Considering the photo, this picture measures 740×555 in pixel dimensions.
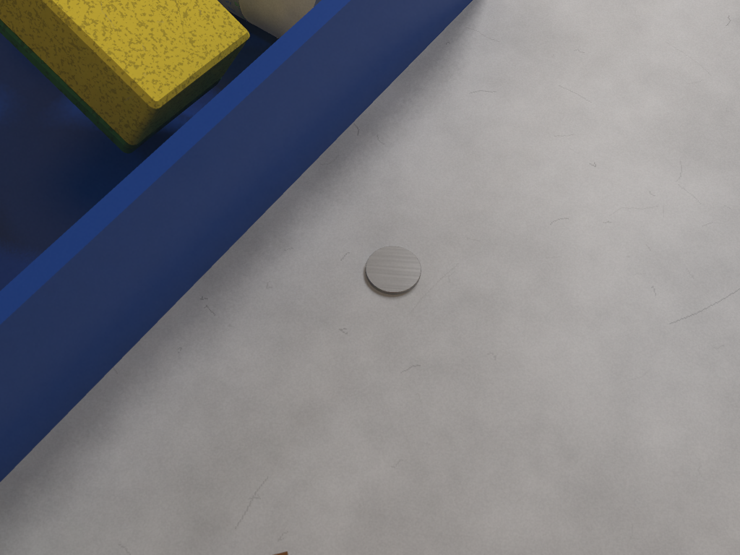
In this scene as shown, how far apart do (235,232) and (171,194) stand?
6.2cm

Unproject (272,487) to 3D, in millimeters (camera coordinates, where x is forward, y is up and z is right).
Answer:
(361, -76, -36)

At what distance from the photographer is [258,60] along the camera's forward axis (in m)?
0.372

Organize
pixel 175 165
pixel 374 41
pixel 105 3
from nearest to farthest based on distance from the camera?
pixel 175 165 < pixel 105 3 < pixel 374 41

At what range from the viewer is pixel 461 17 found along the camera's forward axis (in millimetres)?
494

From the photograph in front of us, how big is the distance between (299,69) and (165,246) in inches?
3.39

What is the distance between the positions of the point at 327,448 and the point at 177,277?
0.090 m

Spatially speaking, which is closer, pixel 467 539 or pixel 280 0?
pixel 467 539

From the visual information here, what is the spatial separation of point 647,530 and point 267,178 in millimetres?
202

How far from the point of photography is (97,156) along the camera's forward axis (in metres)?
0.437

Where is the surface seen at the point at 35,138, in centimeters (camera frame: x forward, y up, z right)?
(44.2, 6.2, -14.9)

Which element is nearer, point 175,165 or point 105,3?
point 175,165

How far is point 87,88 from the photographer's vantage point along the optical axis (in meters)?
0.388

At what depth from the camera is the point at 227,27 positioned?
406mm

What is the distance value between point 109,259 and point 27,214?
97mm

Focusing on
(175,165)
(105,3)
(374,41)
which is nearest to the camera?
(175,165)

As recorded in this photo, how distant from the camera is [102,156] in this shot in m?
0.437

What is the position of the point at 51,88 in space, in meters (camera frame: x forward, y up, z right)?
(0.458, 0.087, -0.147)

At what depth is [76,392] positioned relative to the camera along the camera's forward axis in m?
0.371

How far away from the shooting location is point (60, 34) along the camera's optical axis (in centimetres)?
37.6

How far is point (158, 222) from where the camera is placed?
1.171ft

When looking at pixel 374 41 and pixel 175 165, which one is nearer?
pixel 175 165

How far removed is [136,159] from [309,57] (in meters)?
0.100
